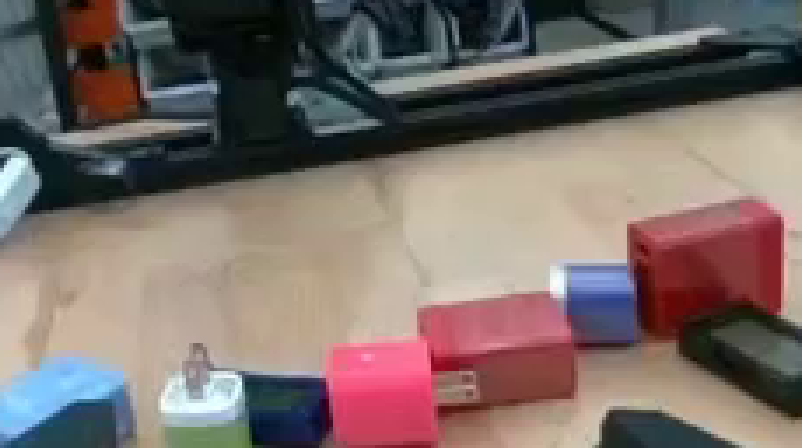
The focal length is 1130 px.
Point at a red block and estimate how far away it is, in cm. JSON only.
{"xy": [705, 257], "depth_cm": 45.4}
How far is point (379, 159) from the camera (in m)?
0.741
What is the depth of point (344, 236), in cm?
62.8
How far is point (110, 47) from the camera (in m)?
2.862
